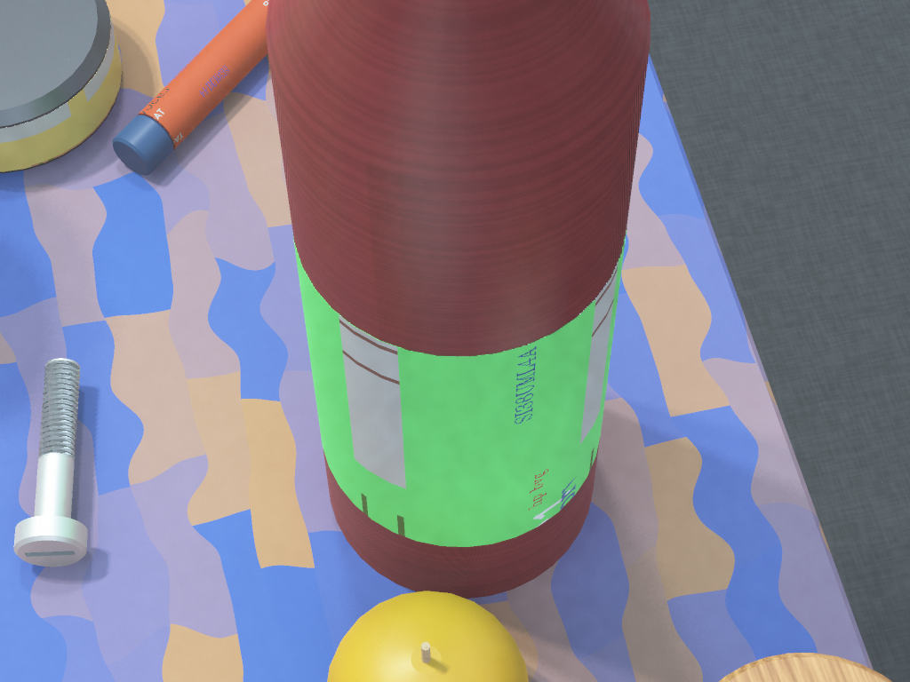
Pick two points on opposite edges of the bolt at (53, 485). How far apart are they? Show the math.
Real size ~ 7.1 cm
Edges: (49, 566), (60, 358)
Size in pixels = sqrt((60 - 49)**2 + (566 - 358)**2) = 208 px
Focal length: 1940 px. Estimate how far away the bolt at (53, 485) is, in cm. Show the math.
Depth = focal length * real size / size in pixels = 1940 * 7.1 / 208 = 66.2 cm
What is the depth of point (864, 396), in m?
1.58
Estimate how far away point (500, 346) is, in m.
0.48
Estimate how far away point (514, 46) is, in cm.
40.6
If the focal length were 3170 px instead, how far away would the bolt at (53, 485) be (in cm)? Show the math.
Depth = focal length * real size / size in pixels = 3170 * 7.1 / 208 = 108.2 cm
